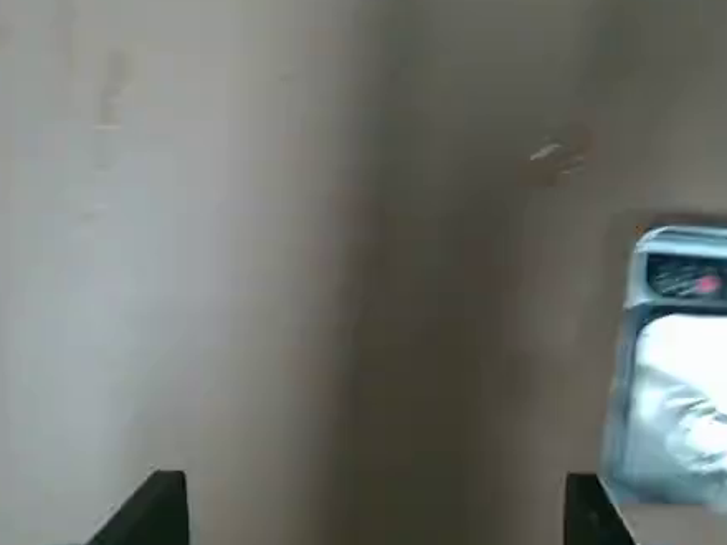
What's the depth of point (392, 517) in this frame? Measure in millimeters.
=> 480
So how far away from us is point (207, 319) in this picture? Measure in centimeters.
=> 45.5
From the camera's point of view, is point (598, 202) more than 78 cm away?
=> No
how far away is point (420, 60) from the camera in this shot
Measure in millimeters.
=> 420
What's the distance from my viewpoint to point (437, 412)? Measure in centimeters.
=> 46.4
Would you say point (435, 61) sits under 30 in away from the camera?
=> Yes
